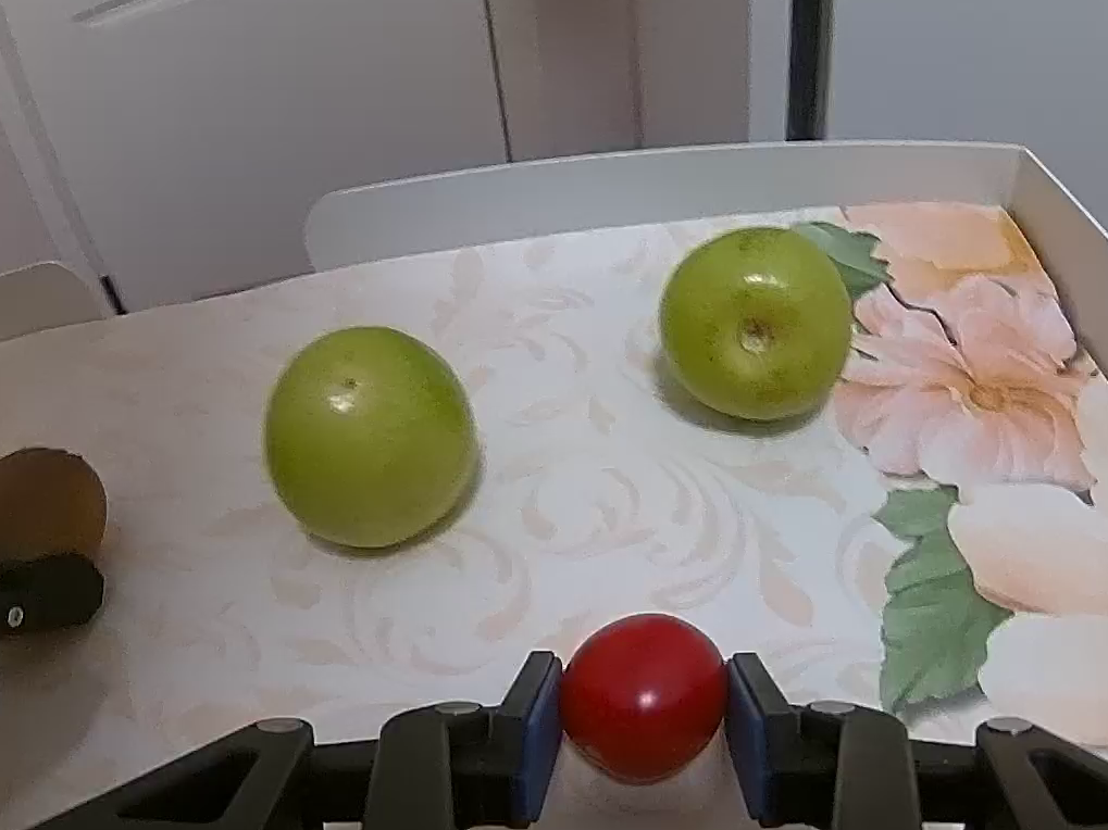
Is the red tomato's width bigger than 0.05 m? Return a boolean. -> false
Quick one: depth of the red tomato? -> 0.128 m
